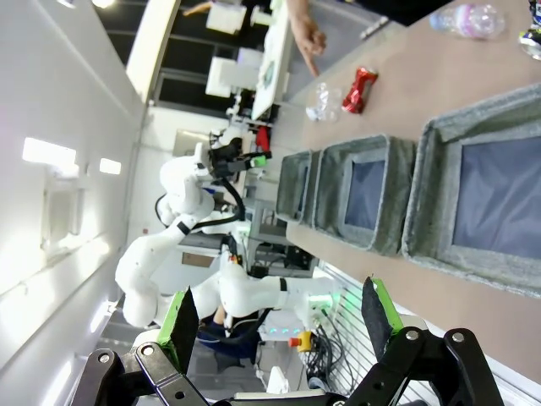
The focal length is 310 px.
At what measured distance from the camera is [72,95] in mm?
2671

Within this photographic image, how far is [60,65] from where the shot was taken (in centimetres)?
222.5

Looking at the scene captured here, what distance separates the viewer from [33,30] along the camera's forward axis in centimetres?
156.6

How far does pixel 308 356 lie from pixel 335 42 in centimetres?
306.4

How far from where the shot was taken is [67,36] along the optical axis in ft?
7.066

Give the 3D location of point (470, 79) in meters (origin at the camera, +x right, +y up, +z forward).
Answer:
(0.336, 0.222, 0.404)

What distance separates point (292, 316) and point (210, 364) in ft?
10.751

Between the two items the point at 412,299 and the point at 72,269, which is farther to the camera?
the point at 72,269

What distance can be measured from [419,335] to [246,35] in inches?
226.15

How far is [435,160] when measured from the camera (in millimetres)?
445

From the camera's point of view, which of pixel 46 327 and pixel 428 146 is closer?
pixel 428 146

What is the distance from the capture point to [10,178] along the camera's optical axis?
5.709 feet

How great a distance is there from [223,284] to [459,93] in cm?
83.2

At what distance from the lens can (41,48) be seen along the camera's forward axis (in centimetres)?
180.0

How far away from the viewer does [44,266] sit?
2.390m

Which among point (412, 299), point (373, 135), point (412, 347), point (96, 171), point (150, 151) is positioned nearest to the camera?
point (412, 347)

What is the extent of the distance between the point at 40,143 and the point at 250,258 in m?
2.147

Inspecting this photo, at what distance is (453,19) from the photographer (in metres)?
0.376

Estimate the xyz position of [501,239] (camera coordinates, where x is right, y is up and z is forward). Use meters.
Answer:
(0.311, -0.037, 0.330)

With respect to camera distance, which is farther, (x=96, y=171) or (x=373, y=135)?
(x=96, y=171)

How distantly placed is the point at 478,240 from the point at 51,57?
10.212ft

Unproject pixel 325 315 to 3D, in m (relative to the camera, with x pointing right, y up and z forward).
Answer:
(0.195, -0.355, 1.010)

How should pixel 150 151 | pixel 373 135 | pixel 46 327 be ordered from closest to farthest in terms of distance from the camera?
1. pixel 373 135
2. pixel 46 327
3. pixel 150 151
